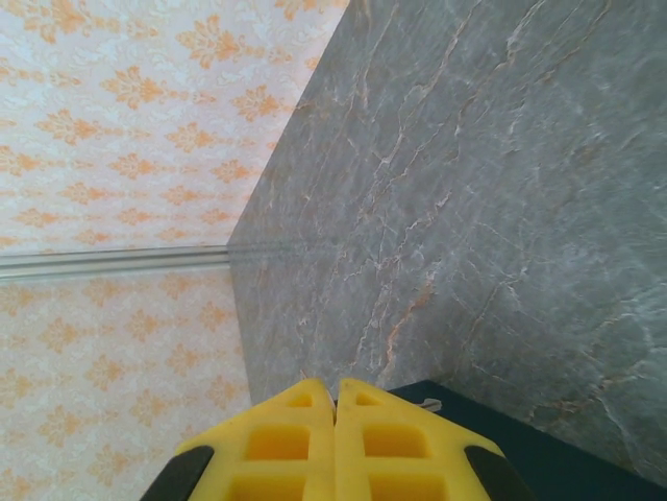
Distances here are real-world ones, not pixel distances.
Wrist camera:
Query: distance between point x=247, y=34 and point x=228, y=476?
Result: ~388 millimeters
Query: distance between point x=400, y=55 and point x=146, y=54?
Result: ~235 millimeters
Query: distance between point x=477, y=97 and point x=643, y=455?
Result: ~183 millimeters
